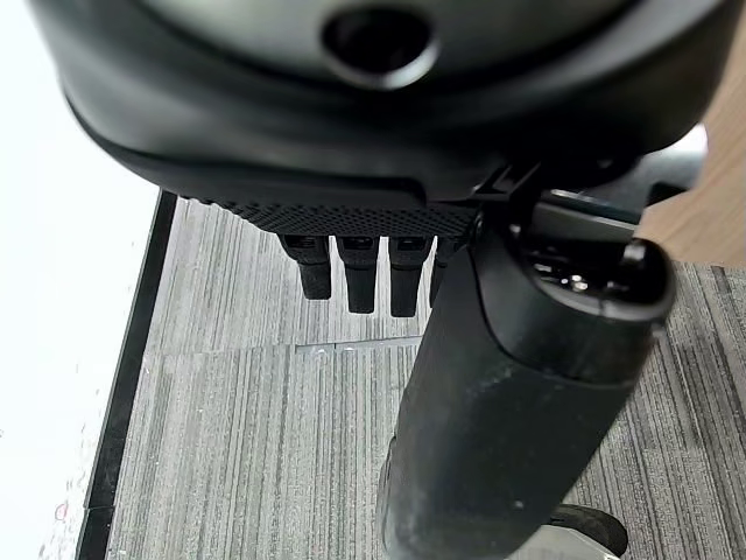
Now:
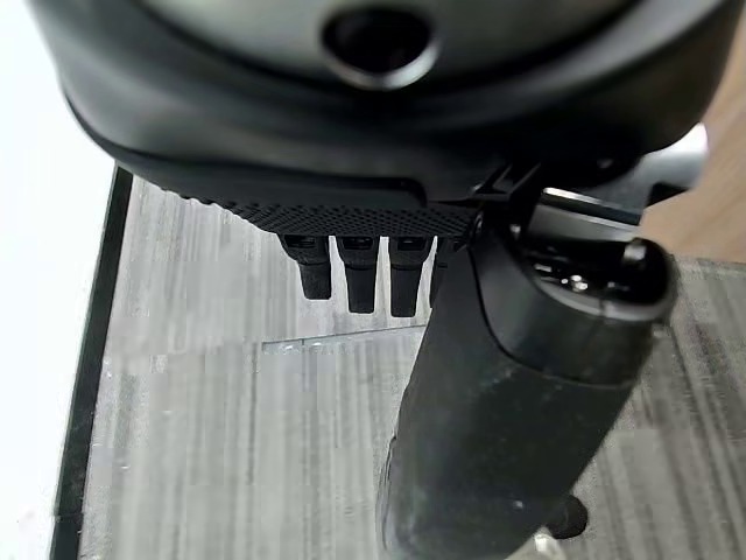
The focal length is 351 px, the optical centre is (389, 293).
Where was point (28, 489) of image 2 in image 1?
[64, 478]
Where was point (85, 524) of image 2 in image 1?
[115, 518]
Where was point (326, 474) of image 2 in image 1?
[355, 480]
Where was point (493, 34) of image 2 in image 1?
on the gripper
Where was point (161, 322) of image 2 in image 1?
[199, 322]
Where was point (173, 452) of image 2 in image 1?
[204, 449]
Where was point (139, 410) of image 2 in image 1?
[174, 406]
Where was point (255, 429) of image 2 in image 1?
[285, 431]
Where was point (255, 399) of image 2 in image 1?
[286, 401]
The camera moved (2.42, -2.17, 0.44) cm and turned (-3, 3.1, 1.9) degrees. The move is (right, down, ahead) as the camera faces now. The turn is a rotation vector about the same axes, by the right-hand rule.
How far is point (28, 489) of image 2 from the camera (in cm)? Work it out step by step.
Same point in image 1: (64, 478)
Lens distortion: too large to triangulate
Estimated depth ~ 53.1 cm
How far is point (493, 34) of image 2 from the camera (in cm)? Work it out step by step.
Same point in image 1: it moves with the camera, so can't triangulate
Estimated depth ~ 4.2 cm
